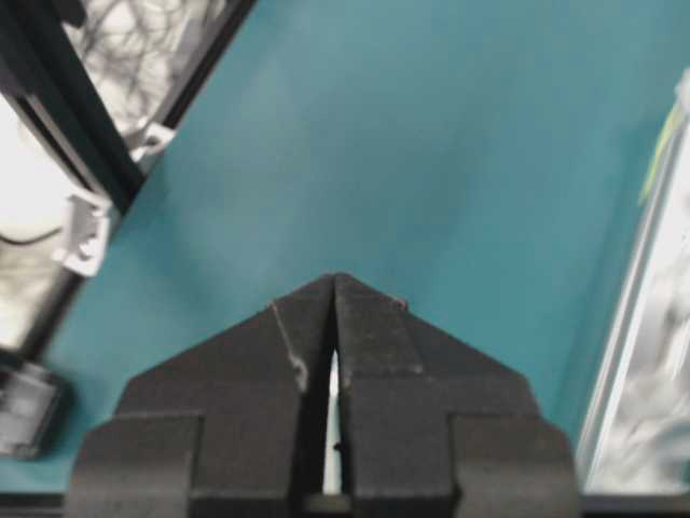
distance camera to the spot at (x=659, y=395) = 24 cm
the spot at (x=127, y=371) depth = 28 cm
which nearer the spot at (x=202, y=381) vs the spot at (x=410, y=253) = the spot at (x=202, y=381)
